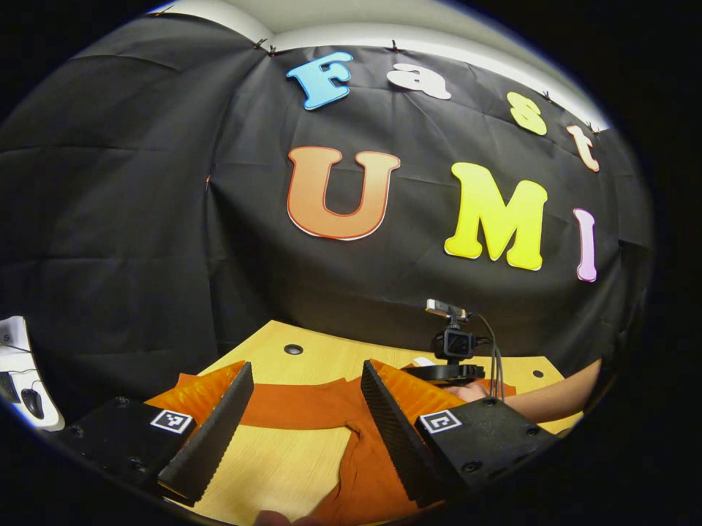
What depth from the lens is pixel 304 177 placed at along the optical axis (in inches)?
24.59

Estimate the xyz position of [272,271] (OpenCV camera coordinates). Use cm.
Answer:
(-23.9, 2.9, 68.4)

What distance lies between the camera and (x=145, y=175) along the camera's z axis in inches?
16.55

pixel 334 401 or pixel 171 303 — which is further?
pixel 171 303

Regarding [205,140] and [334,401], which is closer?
[334,401]

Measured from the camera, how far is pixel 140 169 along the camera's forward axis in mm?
399

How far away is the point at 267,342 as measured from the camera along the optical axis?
61.3 centimetres

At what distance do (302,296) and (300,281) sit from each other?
59 millimetres

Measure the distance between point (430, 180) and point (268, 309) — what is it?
0.700m

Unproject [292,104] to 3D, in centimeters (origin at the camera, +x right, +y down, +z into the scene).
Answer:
(-16.6, -60.8, 59.4)

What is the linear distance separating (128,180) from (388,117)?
78.4 centimetres

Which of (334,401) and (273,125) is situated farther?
(273,125)

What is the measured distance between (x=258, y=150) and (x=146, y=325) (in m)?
0.732

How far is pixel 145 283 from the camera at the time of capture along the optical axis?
49.1cm

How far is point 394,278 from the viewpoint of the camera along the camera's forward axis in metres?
0.639

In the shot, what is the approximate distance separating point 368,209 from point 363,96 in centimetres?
43.9

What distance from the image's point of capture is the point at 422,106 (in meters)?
0.551

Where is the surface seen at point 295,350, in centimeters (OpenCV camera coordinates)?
(-15.2, 28.4, 61.0)

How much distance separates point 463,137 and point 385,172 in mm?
298

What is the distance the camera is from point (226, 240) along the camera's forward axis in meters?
0.670

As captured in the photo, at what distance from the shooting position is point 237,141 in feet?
1.971
